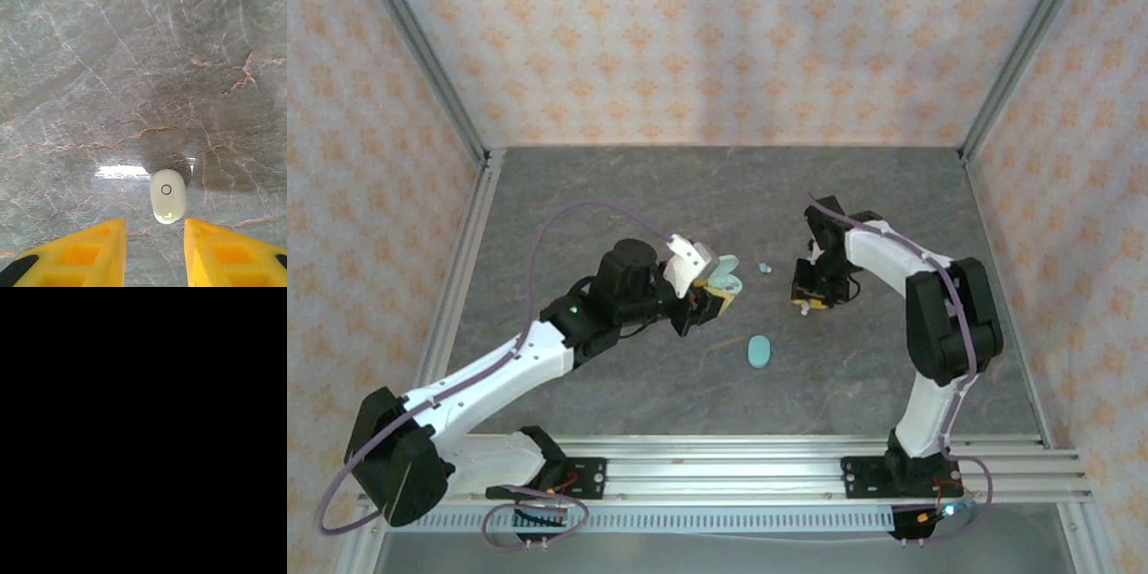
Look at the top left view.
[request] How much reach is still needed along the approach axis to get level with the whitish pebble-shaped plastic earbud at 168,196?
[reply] 1.0 cm.
